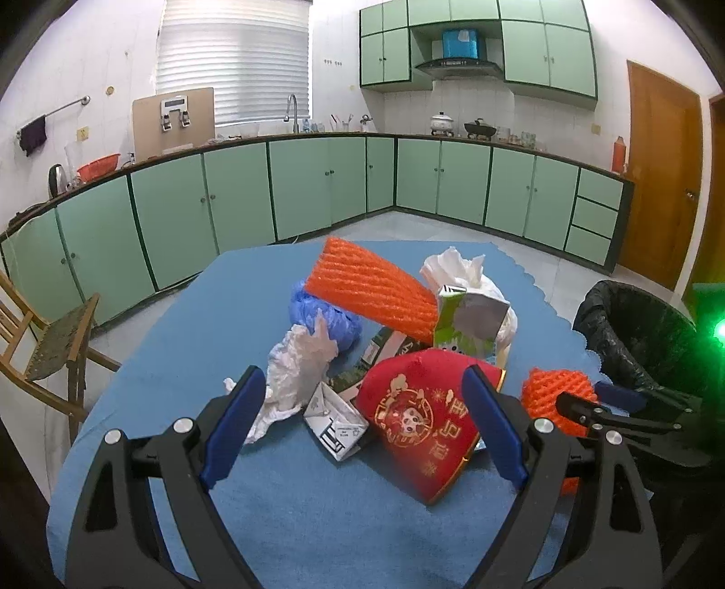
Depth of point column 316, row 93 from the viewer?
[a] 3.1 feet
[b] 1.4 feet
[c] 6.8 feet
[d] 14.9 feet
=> [c]
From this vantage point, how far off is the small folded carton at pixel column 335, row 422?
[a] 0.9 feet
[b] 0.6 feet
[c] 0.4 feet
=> [b]
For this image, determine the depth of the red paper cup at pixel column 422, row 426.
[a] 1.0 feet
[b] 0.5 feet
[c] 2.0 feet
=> [b]
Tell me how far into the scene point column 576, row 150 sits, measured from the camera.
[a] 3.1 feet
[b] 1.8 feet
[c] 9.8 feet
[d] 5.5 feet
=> [d]
